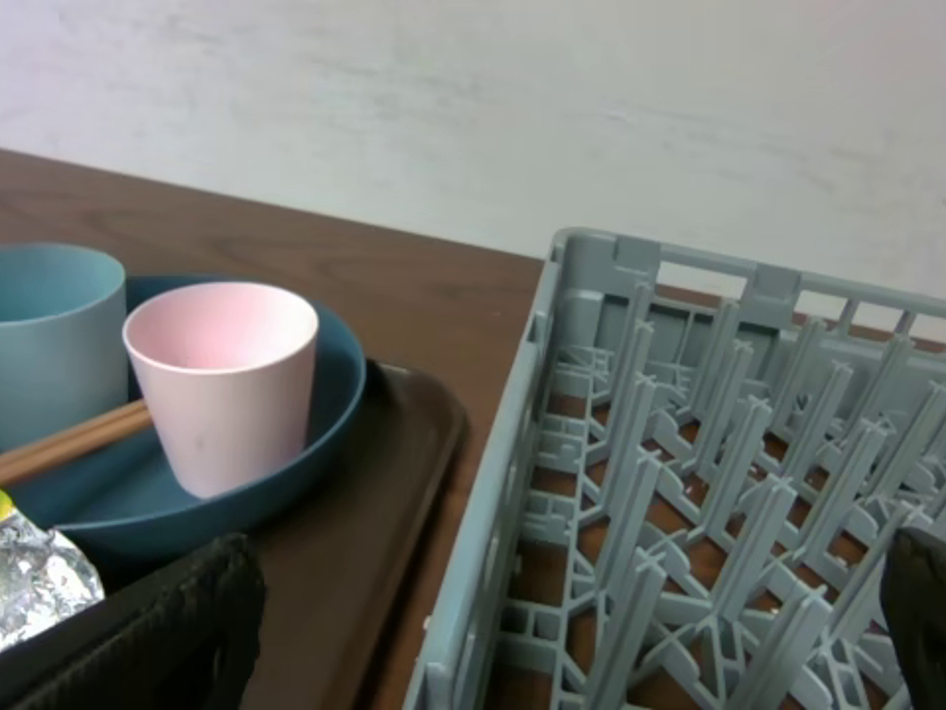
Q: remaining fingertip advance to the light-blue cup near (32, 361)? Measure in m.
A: 0.158 metres
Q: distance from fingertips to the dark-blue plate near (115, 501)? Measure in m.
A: 0.276 metres
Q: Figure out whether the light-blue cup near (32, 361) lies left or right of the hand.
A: left
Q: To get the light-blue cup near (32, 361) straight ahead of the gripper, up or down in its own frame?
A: down
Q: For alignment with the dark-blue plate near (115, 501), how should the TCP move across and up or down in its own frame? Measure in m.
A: 0.200 metres left / 0.108 metres down
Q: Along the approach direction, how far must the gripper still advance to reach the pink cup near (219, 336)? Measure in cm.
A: 20.5 centimetres
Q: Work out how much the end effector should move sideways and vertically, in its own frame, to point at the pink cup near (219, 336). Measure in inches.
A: 6.4 inches left / 1.9 inches down
